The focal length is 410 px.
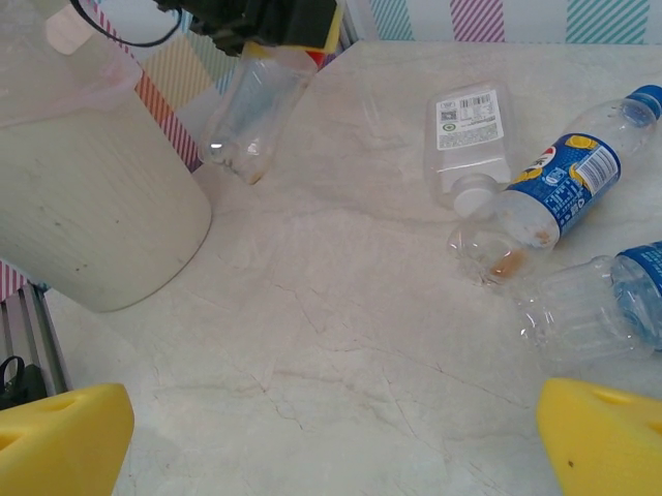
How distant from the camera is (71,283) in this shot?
17.89 inches

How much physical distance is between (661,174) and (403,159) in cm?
24.1

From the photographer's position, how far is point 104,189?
40.5 cm

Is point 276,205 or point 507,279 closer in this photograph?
point 507,279

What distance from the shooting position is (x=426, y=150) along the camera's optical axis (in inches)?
15.46

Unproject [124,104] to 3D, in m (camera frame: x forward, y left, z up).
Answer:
(0.410, 0.205, 0.147)

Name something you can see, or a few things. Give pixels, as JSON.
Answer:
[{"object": "clear bottle", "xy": [251, 109]}]

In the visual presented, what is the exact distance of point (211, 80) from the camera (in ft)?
2.297

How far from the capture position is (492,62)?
548 mm

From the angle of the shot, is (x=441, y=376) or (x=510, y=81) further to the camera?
(x=510, y=81)

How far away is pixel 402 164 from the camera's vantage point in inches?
18.68

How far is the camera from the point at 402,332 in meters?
0.332

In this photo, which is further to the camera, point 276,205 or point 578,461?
point 276,205

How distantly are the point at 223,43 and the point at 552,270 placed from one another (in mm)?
318

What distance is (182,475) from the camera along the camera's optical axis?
32.0cm

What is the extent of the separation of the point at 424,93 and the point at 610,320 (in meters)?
0.407

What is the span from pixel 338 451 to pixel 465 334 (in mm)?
128

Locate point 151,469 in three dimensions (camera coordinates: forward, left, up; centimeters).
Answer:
(33.4, 14.5, -18.3)
